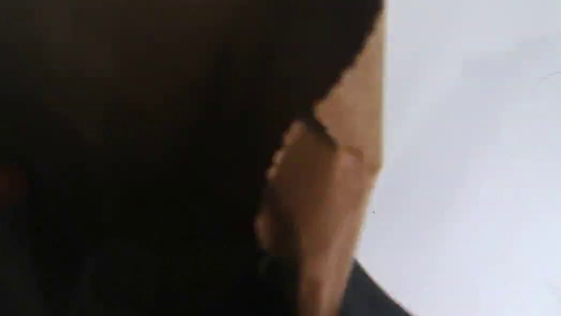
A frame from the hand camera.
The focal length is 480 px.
Prompt: What's the distance from my viewpoint to point [546, 182]?
a: 22.5 centimeters
b: 14.3 centimeters
c: 35.5 centimeters
d: 55.9 centimeters
Response: a

Prompt: Is point [463, 311] nearer than 40 centimeters to the camera or not?
a: Yes
b: No
Response: a

Prompt: I'd like the distance from the camera to point [537, 72].
a: 86.8 centimeters
b: 44.2 centimeters
c: 170.3 centimeters
d: 22.5 centimeters
Response: d

Prompt: Which is the far one, point [290, 288] or point [488, 87]?
a: point [488, 87]
b: point [290, 288]
Response: a

Prompt: How far from the camera would you say point [491, 64] is?
a: 23.1 centimeters
b: 11.0 centimeters
Response: a

